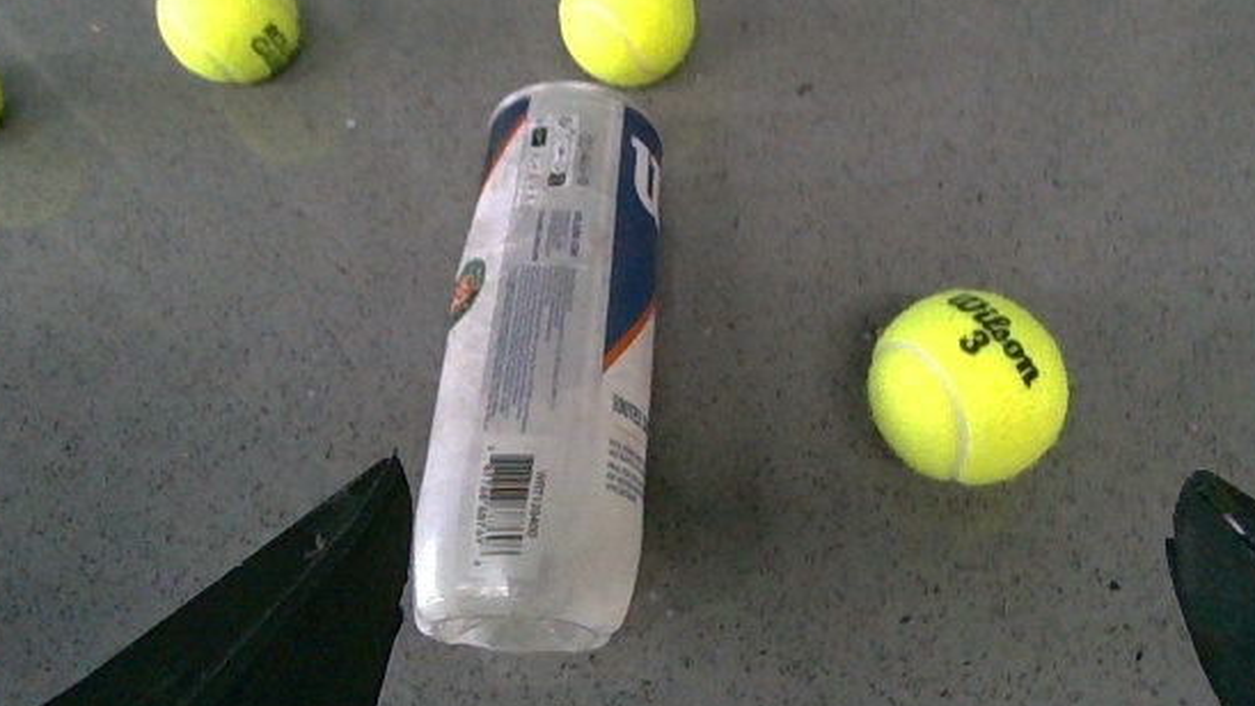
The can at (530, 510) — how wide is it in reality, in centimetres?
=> about 7.1 cm
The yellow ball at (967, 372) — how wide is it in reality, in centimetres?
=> about 6.3 cm
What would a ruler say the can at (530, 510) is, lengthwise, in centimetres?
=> about 21.4 cm
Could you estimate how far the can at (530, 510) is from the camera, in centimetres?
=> about 27.0 cm
